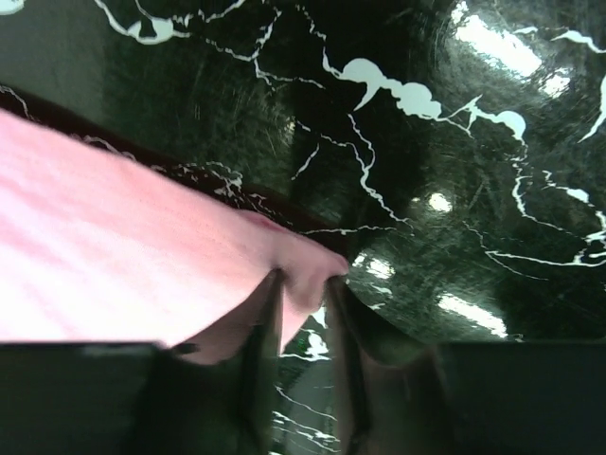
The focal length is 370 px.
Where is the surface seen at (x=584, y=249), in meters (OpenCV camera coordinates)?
(0.092, 0.006, 0.121)

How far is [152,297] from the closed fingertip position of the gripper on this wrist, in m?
0.078

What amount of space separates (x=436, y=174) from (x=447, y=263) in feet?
0.127

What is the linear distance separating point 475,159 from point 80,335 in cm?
22.5

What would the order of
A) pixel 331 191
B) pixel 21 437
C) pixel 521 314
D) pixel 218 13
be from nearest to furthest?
1. pixel 21 437
2. pixel 218 13
3. pixel 331 191
4. pixel 521 314

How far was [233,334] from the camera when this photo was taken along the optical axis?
0.085m

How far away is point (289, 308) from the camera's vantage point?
0.162m

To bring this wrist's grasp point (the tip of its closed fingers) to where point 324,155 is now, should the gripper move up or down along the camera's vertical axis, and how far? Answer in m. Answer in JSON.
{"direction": "up", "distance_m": 0.043}

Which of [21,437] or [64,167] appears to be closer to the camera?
[21,437]

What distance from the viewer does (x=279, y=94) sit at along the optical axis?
105 millimetres

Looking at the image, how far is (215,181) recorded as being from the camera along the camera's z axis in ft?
0.422

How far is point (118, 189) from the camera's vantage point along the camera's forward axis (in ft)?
0.437

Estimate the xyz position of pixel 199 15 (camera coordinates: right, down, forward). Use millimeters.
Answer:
(-28, -56, 95)

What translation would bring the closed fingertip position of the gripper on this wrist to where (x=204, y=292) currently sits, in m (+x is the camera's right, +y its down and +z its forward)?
(-0.044, 0.008, 0.017)

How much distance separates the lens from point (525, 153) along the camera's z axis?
0.340ft

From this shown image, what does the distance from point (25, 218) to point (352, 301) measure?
0.465 feet

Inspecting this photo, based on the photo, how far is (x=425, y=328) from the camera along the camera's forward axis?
0.161 m

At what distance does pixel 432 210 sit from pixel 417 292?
0.040 m

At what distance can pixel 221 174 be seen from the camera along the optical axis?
126mm

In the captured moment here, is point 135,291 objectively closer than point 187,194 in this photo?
No

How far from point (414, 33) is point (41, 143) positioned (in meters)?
0.124

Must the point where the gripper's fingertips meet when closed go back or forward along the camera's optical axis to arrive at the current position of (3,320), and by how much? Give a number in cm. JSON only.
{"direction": "forward", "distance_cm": 7.3}

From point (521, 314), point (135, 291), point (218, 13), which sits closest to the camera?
point (218, 13)

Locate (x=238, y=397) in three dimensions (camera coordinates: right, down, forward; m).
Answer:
(-0.011, 0.027, 0.061)

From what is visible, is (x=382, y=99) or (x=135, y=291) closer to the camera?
(x=382, y=99)

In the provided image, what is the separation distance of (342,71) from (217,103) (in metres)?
0.038

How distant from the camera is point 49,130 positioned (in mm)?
124
